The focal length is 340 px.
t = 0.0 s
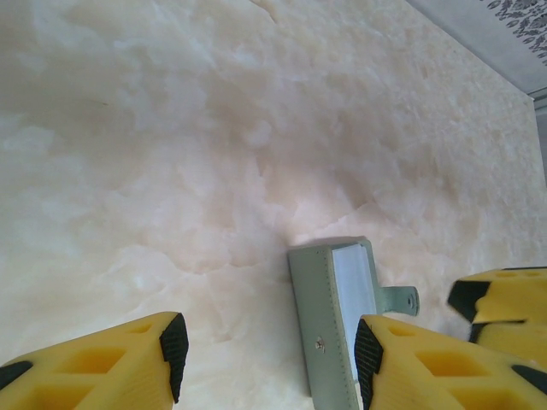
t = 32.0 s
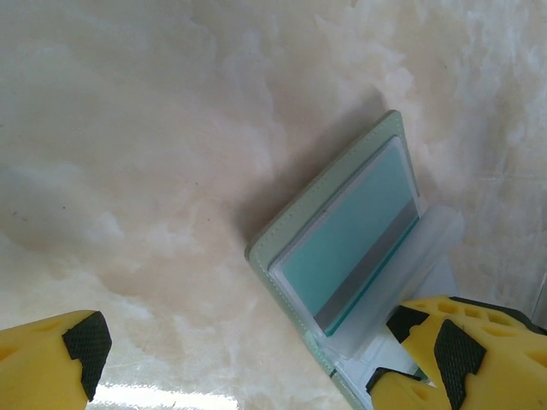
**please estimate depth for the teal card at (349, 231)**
6.1 inches

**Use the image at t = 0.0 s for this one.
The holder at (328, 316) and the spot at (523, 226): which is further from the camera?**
the spot at (523, 226)

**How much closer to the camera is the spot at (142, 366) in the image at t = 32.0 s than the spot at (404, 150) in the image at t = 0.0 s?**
8.2 inches

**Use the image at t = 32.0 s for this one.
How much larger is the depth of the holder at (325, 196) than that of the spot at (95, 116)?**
1.3 inches

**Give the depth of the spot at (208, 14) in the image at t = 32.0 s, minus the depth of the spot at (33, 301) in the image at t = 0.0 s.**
-1.0 inches

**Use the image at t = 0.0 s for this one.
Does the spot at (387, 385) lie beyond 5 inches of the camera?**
no

